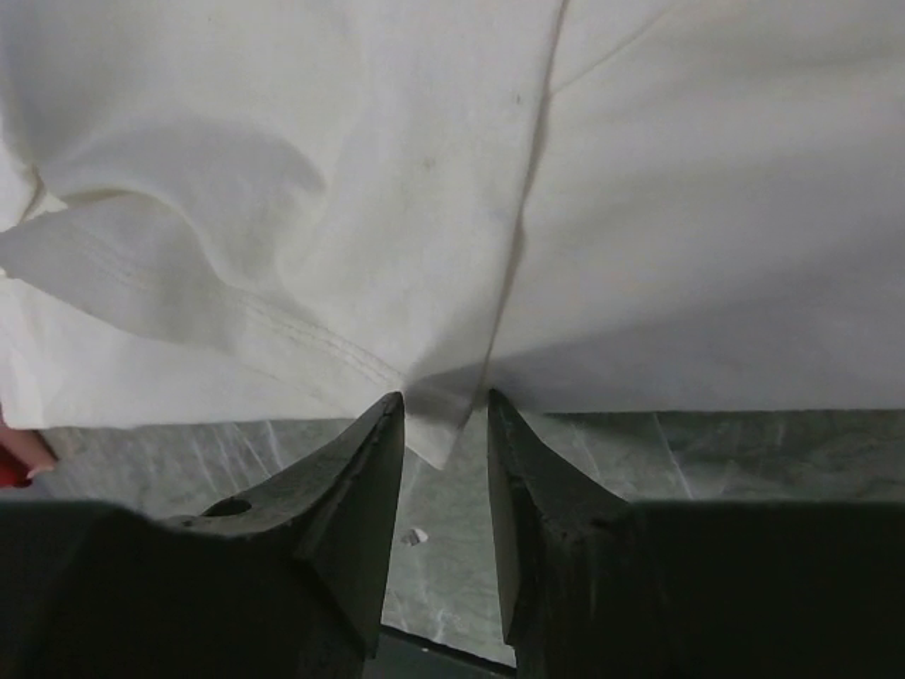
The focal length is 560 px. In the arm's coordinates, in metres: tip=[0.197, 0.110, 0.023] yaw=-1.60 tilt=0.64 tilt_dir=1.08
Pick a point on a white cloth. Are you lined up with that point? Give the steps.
White cloth: at (293, 183)
Spot straight below the gripper: (447, 401)
Gap right in the picture ≈ -0.047 m
Gap up in the picture ≈ 0.051 m
Picture right, in the arm's axes = (cos(yaw), sin(yaw)) = (cos(-1.60), sin(-1.60)) = (-0.029, -1.000)
Picture up, in the arm's axes = (-sin(yaw), cos(yaw)) = (1.000, -0.029)
Move = gap right × picture right + gap up × picture up = -0.047 × (-0.029, -1.000) + 0.051 × (1.000, -0.029) = (0.052, 0.046) m
New position = tip + move = (0.197, 0.110) + (0.052, 0.046) = (0.249, 0.156) m
Length of the move = √(0.052² + 0.046²) = 0.069 m
Lined up (within 0.02 m)? 0.069 ≥ 0.02, so no
